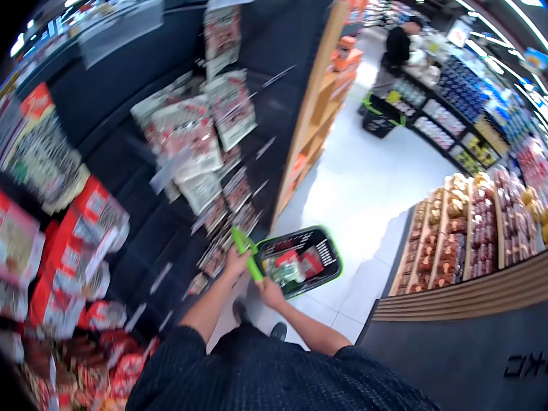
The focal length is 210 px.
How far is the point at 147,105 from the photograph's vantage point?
49.4 cm

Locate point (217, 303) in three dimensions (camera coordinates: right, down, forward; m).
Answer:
(-0.149, 0.250, 0.486)

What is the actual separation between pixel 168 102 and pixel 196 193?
397mm

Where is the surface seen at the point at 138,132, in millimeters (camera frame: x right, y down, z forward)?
(-427, -225, 526)

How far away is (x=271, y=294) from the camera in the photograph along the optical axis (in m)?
0.588

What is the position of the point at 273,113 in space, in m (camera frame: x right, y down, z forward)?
(-0.007, -0.318, 0.682)

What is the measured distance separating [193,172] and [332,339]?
608 millimetres

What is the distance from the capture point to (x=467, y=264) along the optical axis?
2.539ft

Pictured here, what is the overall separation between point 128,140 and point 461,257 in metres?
1.783

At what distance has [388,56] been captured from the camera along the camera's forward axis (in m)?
1.855

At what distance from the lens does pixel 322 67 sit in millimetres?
481

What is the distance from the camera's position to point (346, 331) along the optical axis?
4.565 feet

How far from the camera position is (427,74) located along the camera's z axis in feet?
6.244

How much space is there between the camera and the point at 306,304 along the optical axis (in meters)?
1.499

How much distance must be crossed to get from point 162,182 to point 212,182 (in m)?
0.541

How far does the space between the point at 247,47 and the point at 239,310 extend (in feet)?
5.042

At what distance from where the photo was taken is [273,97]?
624mm
